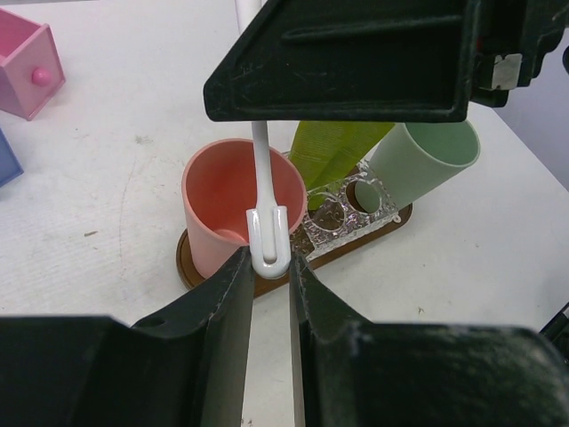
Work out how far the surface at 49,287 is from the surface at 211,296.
11.8 in
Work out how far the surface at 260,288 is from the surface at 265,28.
3.0 in
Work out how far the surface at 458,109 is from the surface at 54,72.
18.0 in
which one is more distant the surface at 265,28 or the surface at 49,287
the surface at 49,287
